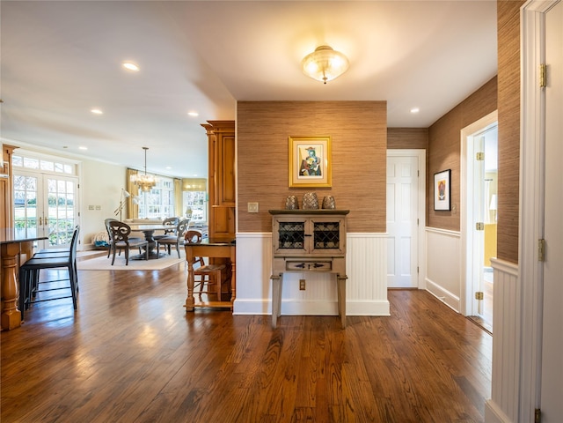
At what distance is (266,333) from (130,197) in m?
8.03

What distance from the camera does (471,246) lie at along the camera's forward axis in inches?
116

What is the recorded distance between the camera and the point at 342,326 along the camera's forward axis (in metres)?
2.61

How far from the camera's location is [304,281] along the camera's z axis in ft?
9.67

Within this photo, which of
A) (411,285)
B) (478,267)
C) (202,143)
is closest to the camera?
(478,267)

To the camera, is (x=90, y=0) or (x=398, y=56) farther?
(x=398, y=56)

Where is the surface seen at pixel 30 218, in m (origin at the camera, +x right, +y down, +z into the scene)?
(-5.71, 0.15, 5.84)

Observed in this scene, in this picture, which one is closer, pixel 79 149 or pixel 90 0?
pixel 90 0

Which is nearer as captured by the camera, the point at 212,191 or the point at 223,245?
the point at 223,245

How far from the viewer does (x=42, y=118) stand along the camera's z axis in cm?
416

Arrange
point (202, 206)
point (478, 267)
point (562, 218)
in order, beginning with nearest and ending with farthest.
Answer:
1. point (562, 218)
2. point (478, 267)
3. point (202, 206)

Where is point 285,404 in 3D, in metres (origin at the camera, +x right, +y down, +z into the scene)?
(0.02, 1.20, 1.60)

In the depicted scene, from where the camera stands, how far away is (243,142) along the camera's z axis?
9.75 feet

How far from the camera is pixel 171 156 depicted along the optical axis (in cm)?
727

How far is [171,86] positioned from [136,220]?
6336 mm

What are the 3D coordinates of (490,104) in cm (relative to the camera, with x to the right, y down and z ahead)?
(208, -106, 256)

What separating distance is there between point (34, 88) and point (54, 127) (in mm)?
1906

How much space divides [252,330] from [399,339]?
1.40 metres

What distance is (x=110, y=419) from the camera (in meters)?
1.48

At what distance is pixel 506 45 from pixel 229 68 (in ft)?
6.32

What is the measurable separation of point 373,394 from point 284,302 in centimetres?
139

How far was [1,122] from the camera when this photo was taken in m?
4.36

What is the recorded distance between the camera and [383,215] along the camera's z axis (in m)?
2.91
